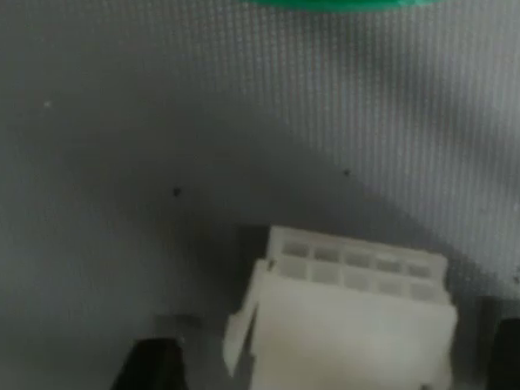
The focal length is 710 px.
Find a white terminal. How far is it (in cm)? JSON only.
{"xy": [355, 314], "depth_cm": 9.0}
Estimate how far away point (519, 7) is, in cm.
8.3
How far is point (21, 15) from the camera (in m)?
0.086
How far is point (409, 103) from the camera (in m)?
0.089
